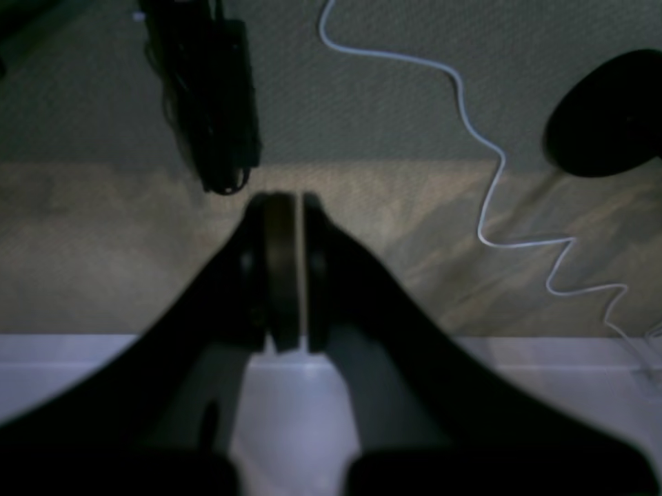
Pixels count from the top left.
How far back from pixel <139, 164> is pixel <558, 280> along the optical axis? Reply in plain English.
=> The offset in depth of pixel <558, 280> relative to pixel <139, 164> is 32.3 centimetres.
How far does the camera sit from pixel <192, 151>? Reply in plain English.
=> The camera's distance to pixel <192, 151> comes out to 60.4 centimetres.
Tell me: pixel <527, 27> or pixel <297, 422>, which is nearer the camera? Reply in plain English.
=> In the depth comparison of pixel <527, 27> and pixel <297, 422>, the closer one is pixel <527, 27>.
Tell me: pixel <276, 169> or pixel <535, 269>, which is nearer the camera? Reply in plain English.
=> The nearer to the camera, of pixel <276, 169> and pixel <535, 269>, is pixel <276, 169>.
